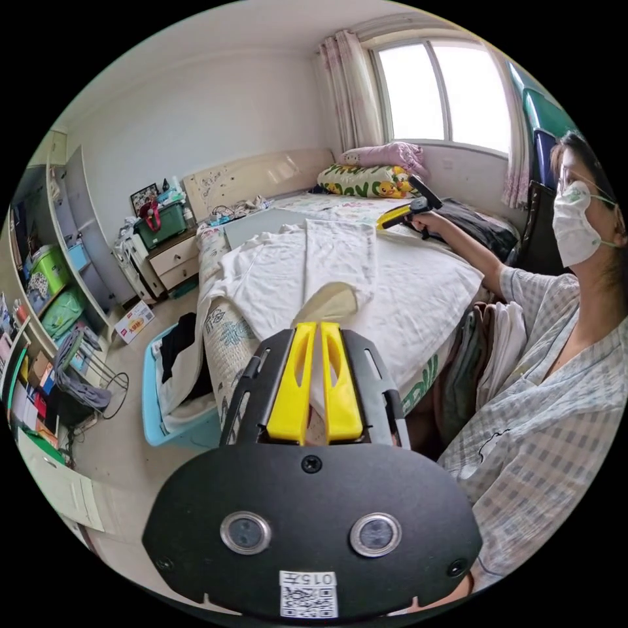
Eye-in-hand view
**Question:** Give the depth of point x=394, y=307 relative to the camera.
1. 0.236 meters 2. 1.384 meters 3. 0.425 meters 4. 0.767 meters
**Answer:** 3

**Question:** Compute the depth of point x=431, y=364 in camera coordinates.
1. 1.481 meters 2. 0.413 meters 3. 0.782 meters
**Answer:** 2

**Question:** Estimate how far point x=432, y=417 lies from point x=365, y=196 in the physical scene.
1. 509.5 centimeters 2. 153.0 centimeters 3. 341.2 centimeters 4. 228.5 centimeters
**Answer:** 4

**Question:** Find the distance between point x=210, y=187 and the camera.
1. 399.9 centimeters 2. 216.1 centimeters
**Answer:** 2

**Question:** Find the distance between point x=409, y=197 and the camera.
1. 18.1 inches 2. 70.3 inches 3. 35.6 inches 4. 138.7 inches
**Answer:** 2

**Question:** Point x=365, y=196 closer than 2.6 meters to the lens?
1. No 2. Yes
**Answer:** 2

